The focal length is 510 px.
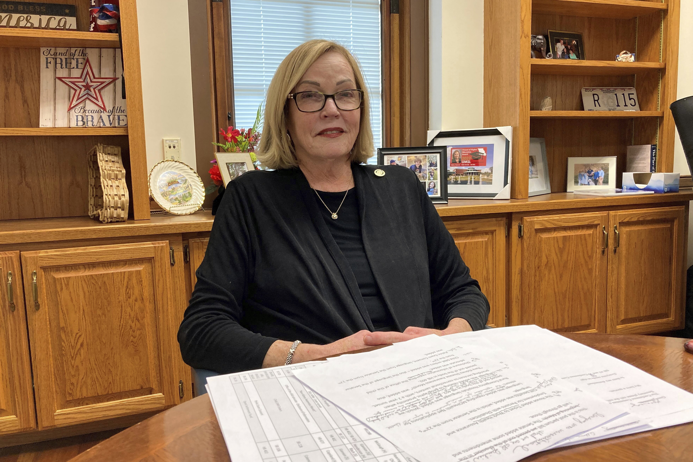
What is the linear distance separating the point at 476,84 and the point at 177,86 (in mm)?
1550

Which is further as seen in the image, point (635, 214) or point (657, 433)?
point (635, 214)

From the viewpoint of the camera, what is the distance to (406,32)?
275 cm

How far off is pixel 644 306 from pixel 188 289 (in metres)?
2.20

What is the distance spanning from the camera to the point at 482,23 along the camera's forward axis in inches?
109

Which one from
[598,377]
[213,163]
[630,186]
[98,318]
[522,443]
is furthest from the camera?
[630,186]

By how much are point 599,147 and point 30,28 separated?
9.48 ft

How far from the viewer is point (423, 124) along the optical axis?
282 cm

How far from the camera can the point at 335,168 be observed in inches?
56.3

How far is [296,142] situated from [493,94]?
1643 millimetres

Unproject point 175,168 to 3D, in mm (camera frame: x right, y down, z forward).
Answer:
(-721, -262, 2152)

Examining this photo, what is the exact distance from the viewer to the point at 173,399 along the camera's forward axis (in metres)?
1.95

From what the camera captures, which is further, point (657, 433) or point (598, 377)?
point (598, 377)

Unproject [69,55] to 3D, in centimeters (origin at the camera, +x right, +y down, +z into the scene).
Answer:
(-113, -72, 209)

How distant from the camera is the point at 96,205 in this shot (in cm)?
207

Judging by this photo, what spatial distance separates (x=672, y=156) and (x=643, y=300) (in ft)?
2.74

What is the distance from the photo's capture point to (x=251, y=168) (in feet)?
7.04

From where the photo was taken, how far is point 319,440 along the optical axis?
0.51 meters

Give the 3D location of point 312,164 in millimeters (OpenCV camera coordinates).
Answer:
(-94, -186, 1422)

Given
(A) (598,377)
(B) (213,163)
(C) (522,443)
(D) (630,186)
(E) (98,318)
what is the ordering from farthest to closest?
1. (D) (630,186)
2. (B) (213,163)
3. (E) (98,318)
4. (A) (598,377)
5. (C) (522,443)

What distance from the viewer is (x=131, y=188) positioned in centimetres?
221

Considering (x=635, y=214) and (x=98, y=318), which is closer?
(x=98, y=318)

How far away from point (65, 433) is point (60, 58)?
1.50 meters
